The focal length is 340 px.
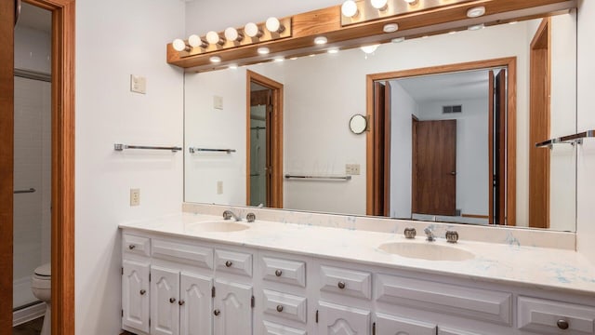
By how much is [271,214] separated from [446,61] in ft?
4.55

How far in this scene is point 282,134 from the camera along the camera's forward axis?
2.32 metres

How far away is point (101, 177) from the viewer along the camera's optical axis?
6.75ft

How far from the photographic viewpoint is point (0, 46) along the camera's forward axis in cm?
44

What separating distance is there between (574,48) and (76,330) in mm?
2908

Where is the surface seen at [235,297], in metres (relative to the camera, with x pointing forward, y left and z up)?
(1.71, 0.31, -0.65)

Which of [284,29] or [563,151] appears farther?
[284,29]

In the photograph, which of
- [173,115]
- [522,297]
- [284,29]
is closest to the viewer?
[522,297]

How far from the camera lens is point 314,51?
6.99 feet

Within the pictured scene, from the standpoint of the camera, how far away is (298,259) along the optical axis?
154 cm

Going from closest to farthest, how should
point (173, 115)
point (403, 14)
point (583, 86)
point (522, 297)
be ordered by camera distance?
point (522, 297) < point (583, 86) < point (403, 14) < point (173, 115)

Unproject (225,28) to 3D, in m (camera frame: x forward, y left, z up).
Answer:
(2.41, 0.51, 0.98)

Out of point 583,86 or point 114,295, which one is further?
point 114,295

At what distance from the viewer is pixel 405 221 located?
6.13ft

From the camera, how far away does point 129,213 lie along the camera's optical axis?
7.30 ft

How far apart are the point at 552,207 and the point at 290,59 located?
5.45ft

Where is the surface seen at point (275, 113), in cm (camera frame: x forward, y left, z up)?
(234, 15, 37)

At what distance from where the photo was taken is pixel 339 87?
6.93 ft

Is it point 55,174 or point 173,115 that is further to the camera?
point 173,115

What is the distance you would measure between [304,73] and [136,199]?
139cm

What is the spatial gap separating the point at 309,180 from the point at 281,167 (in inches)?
9.4

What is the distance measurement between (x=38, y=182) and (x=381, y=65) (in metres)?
3.09

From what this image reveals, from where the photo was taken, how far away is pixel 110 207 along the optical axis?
2.10m
